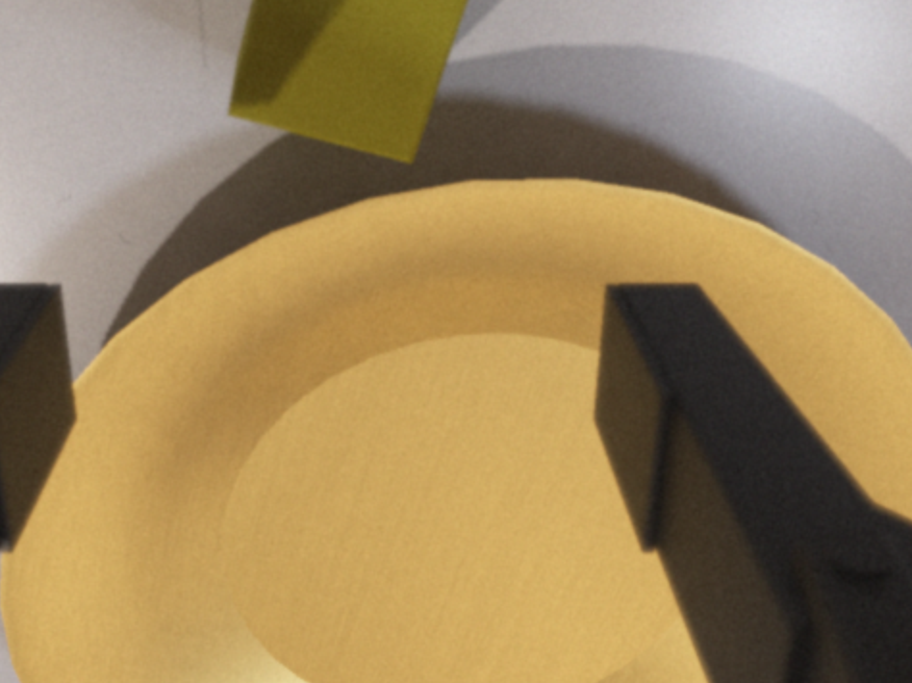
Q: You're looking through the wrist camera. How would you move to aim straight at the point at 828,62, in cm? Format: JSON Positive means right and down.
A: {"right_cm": 8, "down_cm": -2}
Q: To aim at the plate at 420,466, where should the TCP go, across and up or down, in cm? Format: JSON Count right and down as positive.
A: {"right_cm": 1, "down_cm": 6}
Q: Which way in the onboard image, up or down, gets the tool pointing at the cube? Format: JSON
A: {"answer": "up"}
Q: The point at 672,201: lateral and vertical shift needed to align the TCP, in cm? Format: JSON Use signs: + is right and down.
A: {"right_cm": 5, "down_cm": 0}
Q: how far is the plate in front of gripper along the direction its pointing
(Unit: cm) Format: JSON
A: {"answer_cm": 7}
